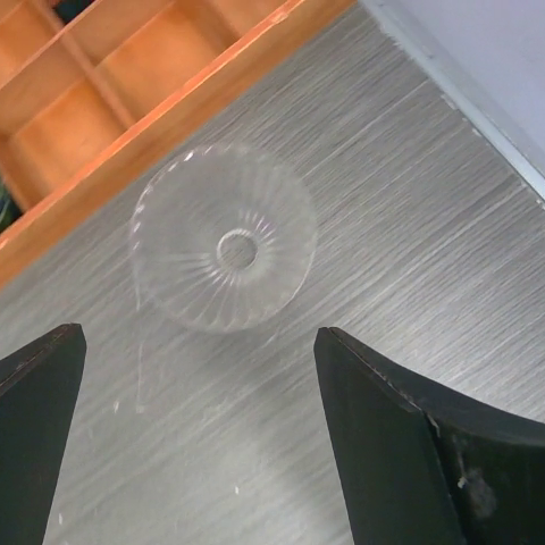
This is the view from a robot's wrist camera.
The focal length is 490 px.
- does the orange wooden compartment tray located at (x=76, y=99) fall within 180 mm of gripper tips
Reply YES or NO.
- NO.
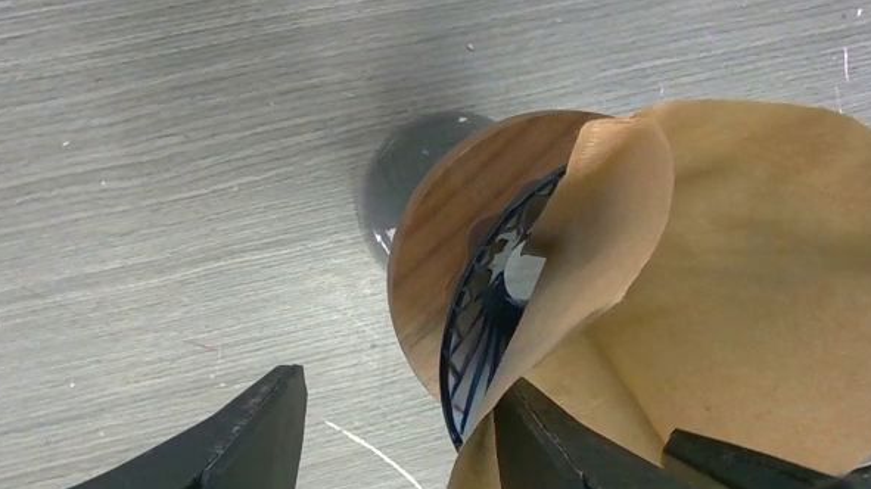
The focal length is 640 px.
- does the brown paper coffee filter fall within 60 mm of gripper tips
Reply YES or NO.
- NO.
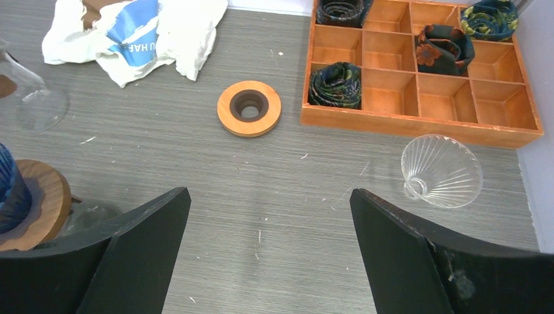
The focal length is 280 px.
- does the blue ribbed dripper fall within 500 mm of gripper tips
Reply YES or NO.
- YES.
